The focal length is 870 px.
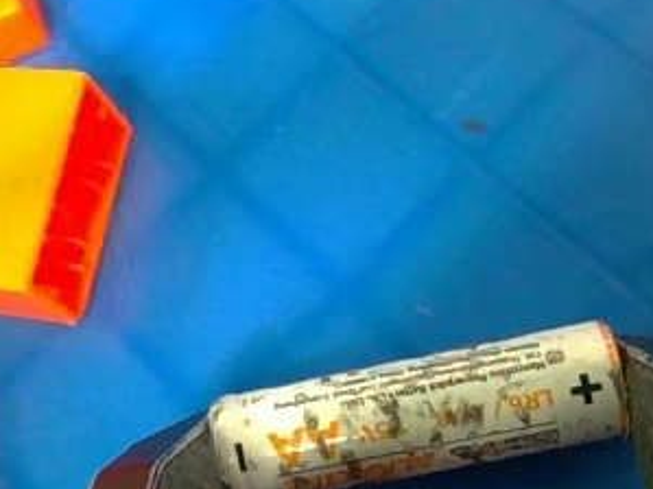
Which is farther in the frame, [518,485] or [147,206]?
[147,206]

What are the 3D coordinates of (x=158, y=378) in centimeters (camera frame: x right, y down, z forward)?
(-2.4, 1.9, 12.3)

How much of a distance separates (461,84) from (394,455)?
62mm

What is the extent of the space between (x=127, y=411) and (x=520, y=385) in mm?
57

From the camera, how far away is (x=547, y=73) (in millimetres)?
132

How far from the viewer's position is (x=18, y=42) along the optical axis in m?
0.150

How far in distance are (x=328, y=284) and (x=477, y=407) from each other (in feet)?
0.111

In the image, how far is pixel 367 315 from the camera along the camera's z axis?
121mm

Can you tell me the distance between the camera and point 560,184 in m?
0.124

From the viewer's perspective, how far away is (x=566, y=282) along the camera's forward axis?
118 millimetres

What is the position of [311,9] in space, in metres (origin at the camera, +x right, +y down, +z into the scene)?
(-0.002, -0.037, 0.144)

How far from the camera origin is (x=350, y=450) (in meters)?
0.099

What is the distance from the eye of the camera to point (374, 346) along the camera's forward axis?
11.8 cm

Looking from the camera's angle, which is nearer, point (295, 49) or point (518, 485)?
point (518, 485)

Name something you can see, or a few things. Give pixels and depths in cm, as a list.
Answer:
- grey-silver battery (413, 413): 9.8 cm

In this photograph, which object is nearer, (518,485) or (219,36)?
(518,485)

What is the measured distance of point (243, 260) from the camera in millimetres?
128

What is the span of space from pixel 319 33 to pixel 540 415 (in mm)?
74
